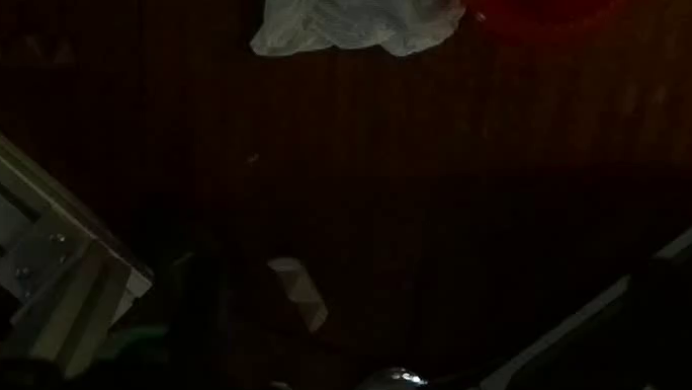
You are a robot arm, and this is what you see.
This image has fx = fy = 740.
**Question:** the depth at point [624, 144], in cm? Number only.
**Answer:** 64.6

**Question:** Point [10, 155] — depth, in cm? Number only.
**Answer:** 56.2

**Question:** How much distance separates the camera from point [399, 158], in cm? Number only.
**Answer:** 62.6

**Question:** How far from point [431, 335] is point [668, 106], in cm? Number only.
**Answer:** 27.9

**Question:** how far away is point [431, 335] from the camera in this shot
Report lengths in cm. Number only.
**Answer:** 68.8

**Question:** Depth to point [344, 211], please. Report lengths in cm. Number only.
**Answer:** 63.6

